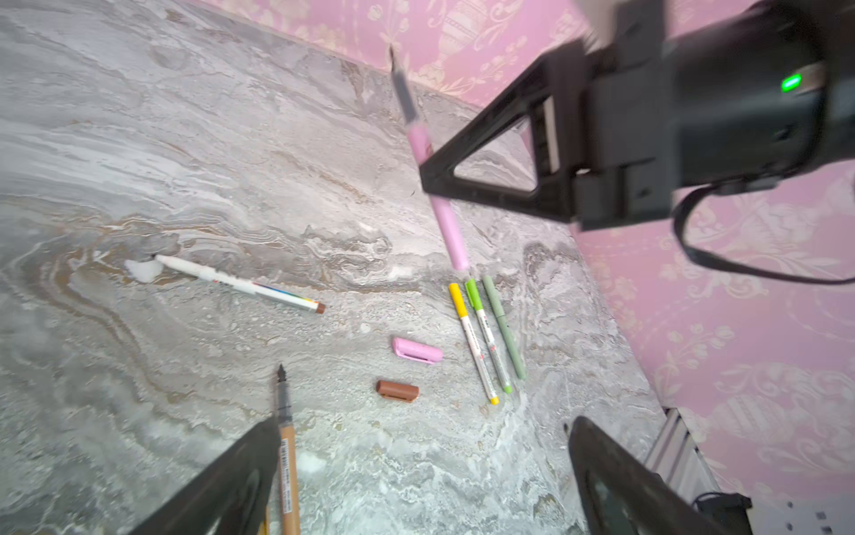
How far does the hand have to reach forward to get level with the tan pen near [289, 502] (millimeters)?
55 mm in the pointing direction.
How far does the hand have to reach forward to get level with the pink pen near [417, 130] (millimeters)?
124 mm in the pointing direction.
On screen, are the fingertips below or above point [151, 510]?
In the photo, the fingertips are above point [151, 510].
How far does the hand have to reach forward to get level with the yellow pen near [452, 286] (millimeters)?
273 mm in the pointing direction.
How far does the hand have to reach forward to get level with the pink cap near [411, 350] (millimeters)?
180 mm in the pointing direction.
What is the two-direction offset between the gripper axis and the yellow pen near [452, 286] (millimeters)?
Go 40 mm to the right and 113 mm down.
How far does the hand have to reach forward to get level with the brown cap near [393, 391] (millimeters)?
141 mm in the pointing direction.
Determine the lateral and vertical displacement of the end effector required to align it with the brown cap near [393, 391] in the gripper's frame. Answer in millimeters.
The alignment correction needed for the brown cap near [393, 391] in gripper coordinates is 27 mm to the left and 141 mm down.
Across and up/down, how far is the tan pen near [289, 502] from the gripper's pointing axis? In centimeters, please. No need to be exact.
The sideways and vertical offset from the gripper's axis to the tan pen near [289, 502] is 9 cm to the left and 14 cm down.
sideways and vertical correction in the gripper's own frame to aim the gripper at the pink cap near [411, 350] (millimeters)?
To center the pink cap near [411, 350] on the tool axis, the gripper moves 11 mm to the left and 129 mm down.
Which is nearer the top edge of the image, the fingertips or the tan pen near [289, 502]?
The fingertips are nearer the top of the image than the tan pen near [289, 502].
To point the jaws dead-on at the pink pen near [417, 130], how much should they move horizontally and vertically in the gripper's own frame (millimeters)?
Aligning the claw with the pink pen near [417, 130] in the gripper's own frame takes 2 mm to the left and 73 mm up.
